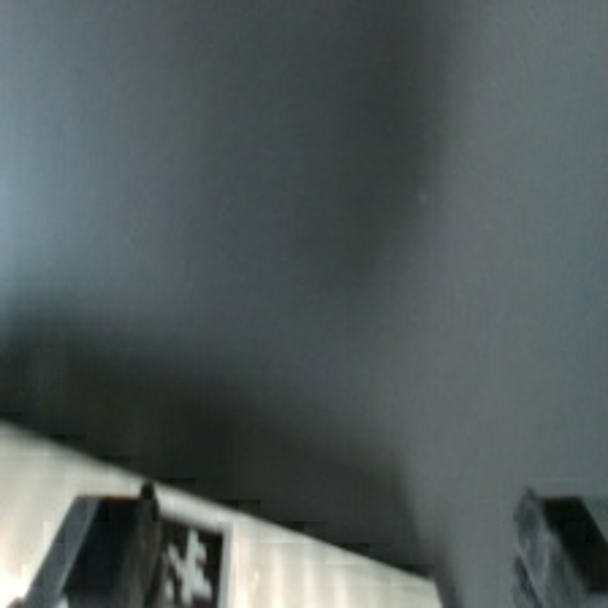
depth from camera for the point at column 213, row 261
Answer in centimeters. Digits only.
12

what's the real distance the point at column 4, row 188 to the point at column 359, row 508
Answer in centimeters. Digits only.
11

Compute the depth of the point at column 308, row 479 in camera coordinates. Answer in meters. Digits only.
0.14

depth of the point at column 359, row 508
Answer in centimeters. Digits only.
14

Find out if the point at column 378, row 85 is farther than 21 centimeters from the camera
Nope.

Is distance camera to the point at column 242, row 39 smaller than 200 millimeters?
Yep.

